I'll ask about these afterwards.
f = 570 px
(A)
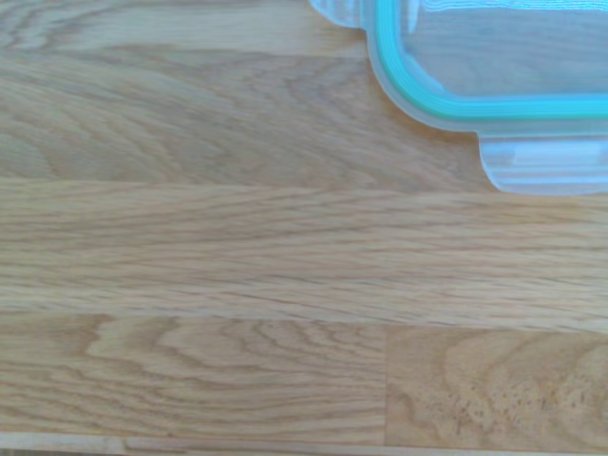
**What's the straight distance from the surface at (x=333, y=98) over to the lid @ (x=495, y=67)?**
62 mm

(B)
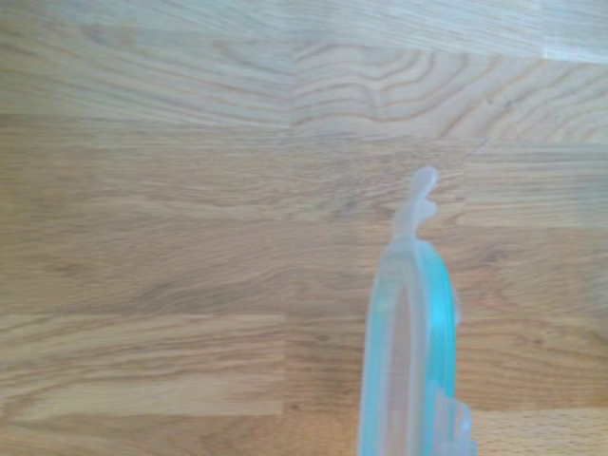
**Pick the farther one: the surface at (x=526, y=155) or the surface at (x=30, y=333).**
The surface at (x=526, y=155)

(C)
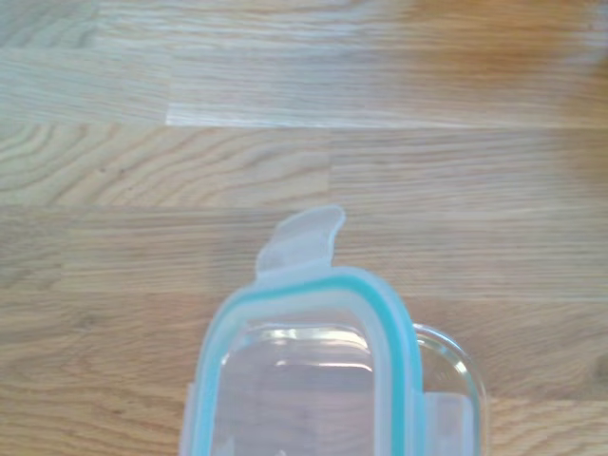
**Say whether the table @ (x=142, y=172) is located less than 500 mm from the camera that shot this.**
Yes

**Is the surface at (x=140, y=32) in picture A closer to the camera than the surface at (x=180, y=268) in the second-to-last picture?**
Yes

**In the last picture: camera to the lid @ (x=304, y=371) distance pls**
307 mm

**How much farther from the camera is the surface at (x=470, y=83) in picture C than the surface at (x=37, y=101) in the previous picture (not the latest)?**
50 mm

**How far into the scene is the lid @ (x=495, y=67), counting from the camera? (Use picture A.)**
216 mm

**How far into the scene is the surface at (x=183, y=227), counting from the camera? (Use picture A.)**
215 mm

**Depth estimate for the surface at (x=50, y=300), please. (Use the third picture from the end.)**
214 mm

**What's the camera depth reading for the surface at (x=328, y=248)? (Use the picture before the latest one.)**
307 mm

